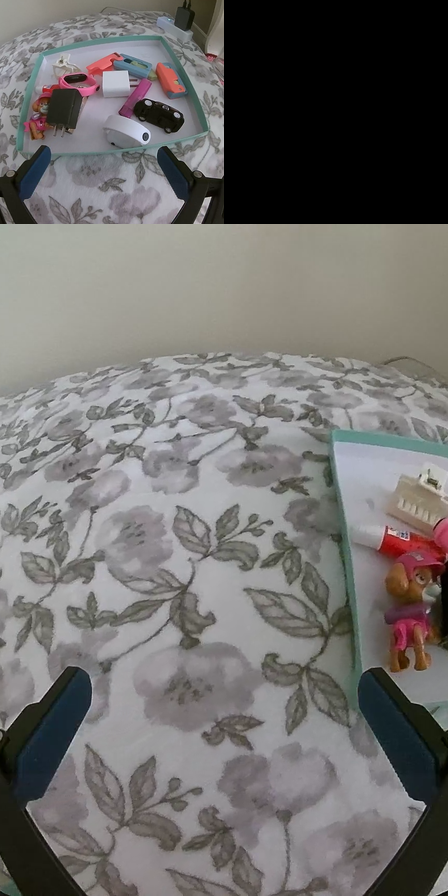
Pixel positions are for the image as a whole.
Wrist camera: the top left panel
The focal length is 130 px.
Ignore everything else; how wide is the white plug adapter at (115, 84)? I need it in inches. 1.7
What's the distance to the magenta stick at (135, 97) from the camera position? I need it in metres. 0.198
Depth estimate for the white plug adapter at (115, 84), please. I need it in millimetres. 193
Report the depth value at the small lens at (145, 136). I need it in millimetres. 142
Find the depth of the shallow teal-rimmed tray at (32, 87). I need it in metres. 0.230
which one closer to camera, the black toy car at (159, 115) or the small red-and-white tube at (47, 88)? black toy car
